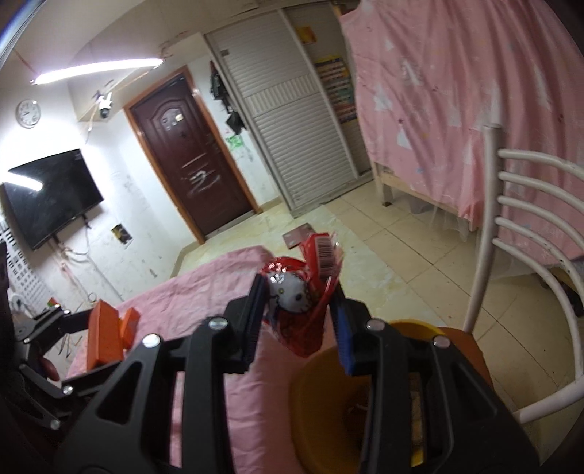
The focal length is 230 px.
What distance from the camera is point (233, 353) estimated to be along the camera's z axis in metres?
0.068

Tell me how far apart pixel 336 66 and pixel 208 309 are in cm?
227.5

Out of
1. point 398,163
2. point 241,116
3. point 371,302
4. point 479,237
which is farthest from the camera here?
point 241,116

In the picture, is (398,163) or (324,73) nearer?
(398,163)

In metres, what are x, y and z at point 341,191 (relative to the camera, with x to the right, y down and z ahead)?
(0.453, -0.376, 2.185)

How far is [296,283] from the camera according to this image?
10.7cm

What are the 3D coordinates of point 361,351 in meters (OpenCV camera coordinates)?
(0.024, 0.044, 0.071)

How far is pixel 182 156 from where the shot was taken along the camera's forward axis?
7.661ft

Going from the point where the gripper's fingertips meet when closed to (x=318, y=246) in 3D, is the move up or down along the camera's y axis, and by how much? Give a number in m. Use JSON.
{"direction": "up", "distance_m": 0.028}

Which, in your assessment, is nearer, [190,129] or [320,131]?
[320,131]

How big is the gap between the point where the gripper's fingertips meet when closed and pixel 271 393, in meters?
0.125

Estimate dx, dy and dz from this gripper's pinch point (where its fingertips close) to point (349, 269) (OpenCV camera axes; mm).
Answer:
(325, 207, 1191)

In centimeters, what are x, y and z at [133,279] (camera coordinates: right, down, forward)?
(-139.2, 42.4, 152.4)

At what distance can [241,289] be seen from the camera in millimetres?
294

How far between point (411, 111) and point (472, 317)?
1.060 meters

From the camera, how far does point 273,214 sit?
2.500m

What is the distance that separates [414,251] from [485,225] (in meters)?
1.017

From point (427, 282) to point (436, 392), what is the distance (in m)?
1.147

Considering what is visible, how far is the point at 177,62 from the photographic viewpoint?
1.662 m

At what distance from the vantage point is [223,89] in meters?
1.592

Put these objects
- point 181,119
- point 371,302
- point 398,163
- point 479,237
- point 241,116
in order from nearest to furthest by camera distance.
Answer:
point 479,237 < point 371,302 < point 398,163 < point 241,116 < point 181,119

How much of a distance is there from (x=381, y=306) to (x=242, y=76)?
1990mm

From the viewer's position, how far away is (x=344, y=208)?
6.467 feet

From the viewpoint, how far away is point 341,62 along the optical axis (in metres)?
1.711

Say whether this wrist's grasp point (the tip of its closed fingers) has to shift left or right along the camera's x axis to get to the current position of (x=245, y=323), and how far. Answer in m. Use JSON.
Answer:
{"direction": "left", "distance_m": 0.021}

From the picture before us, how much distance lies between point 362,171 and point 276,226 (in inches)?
41.23

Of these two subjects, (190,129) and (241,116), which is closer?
(241,116)
